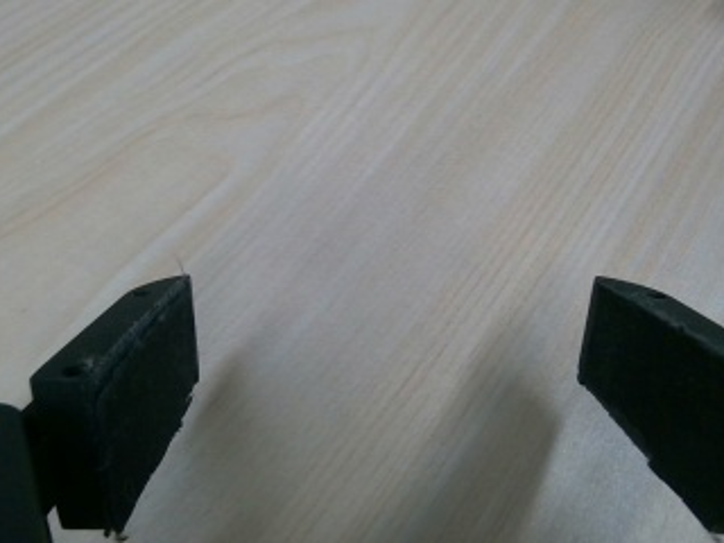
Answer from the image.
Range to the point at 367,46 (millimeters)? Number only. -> 158
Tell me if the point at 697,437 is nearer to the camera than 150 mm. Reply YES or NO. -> YES
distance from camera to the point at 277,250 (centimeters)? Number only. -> 12.4
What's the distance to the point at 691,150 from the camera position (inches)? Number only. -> 5.7
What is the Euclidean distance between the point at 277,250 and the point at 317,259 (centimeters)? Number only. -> 1.1
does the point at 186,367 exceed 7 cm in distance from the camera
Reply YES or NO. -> YES
